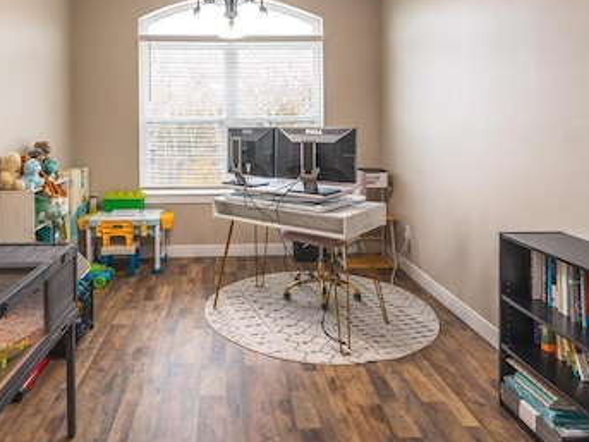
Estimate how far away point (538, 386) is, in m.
2.021
